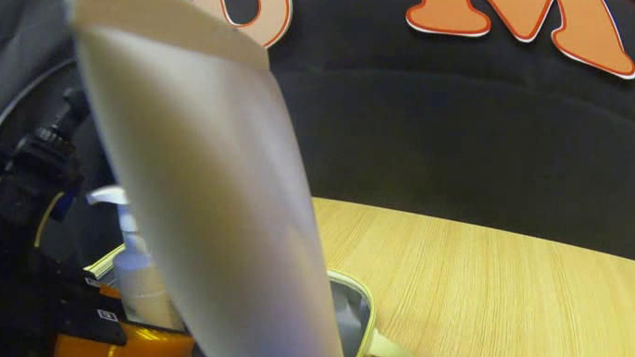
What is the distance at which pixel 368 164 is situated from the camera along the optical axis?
0.600 m

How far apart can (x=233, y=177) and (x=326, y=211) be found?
0.570m

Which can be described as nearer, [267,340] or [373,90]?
[267,340]

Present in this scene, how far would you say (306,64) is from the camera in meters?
0.545

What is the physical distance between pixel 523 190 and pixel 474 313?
296mm

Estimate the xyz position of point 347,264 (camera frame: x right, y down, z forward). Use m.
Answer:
(0.048, 0.148, 0.450)

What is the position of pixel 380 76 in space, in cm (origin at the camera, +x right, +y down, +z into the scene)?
(10.8, -20.5, 49.5)

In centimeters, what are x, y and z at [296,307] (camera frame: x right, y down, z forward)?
(-0.5, 3.7, 7.1)

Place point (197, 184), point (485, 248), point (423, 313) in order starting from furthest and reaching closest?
point (485, 248), point (423, 313), point (197, 184)

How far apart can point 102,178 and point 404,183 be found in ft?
2.124

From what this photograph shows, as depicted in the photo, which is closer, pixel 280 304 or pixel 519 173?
pixel 280 304

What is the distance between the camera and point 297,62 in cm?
55.0

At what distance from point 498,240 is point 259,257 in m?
0.526

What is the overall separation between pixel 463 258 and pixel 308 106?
0.415 meters

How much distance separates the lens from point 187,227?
59 mm

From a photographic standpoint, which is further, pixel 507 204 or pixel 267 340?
pixel 507 204

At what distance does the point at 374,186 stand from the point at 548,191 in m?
0.351

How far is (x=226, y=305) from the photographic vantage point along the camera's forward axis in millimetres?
62

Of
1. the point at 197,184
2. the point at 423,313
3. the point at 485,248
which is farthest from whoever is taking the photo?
the point at 485,248

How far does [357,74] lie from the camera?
511 millimetres

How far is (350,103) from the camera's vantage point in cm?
55.2

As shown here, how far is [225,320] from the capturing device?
6.2 centimetres

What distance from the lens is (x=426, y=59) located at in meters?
0.444
